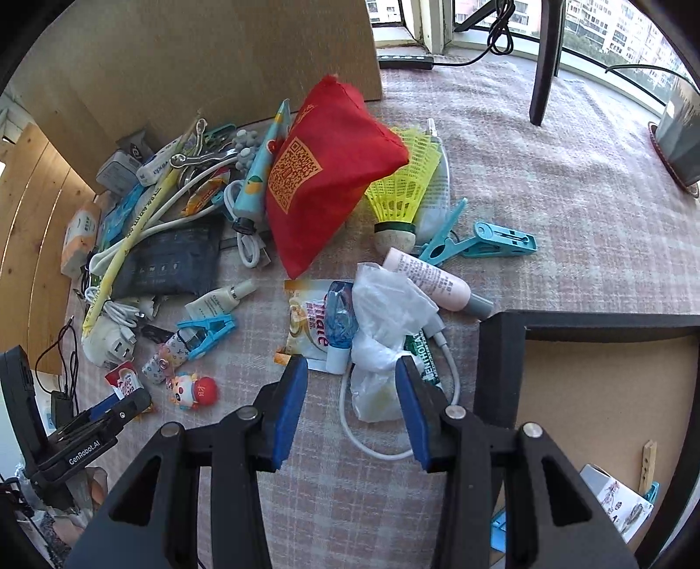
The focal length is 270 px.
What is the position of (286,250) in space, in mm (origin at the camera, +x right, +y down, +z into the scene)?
(-39, -25, 160)

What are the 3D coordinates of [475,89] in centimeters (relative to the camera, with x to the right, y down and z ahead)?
(13.1, -21.2, 20.1)

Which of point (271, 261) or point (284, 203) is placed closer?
point (284, 203)

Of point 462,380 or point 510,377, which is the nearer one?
point 510,377

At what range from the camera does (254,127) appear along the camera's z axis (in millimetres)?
246

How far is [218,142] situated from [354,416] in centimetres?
28.9

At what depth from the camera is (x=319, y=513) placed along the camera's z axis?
14.8cm

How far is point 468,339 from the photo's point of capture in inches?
6.21

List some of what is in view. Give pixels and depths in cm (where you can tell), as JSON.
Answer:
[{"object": "crumpled white plastic bag", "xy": [387, 320], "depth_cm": 12.9}, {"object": "black tray", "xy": [499, 368], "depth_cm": 10.8}, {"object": "red pouch", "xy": [324, 184], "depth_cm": 12.6}, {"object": "wooden wall", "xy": [219, 53]}, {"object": "white cable", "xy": [456, 379]}, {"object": "yellow shuttlecock", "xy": [400, 197], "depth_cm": 15.7}]

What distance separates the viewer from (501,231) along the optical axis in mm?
146

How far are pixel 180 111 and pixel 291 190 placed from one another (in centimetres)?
24.4

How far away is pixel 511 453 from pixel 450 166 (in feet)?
0.649

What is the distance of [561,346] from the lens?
139 mm

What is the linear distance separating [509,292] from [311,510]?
8.33 inches

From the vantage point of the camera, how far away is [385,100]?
0.712ft

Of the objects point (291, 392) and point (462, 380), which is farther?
point (462, 380)

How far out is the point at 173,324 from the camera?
0.688ft

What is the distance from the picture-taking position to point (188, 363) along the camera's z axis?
0.646 feet
